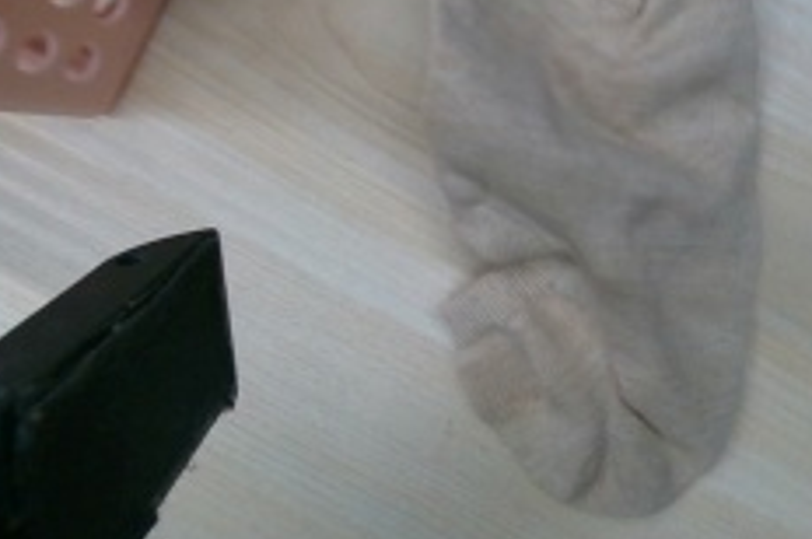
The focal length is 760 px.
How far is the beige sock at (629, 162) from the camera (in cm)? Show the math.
Actual span ≈ 7.6 cm
Opposite edges: (439, 162), (754, 162)
Span in the image = 754 − 439 = 315 px
Distance from the camera = focal length × actual span ÷ span in the image = 760 × 7.6 ÷ 315 = 18.3 cm
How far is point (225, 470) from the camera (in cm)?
19.3
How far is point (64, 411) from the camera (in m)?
0.062
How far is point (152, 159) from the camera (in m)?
0.191
